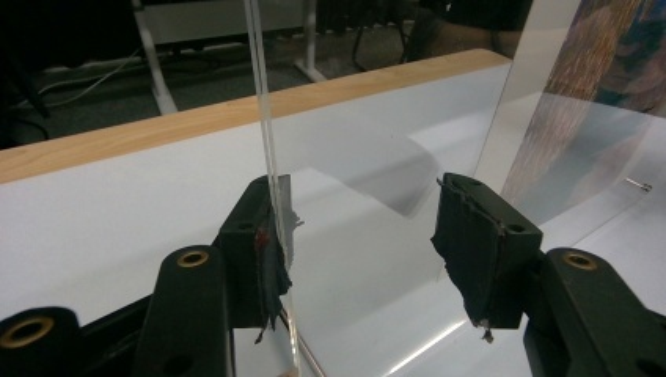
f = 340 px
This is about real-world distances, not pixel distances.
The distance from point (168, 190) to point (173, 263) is 0.23 m.
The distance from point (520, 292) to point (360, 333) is 0.14 m.
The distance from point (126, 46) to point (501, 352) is 2.08 m.
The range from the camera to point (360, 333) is 0.19 m.
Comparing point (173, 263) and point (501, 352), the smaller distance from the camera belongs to point (173, 263).
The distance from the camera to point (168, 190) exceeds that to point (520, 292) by 0.20 m.
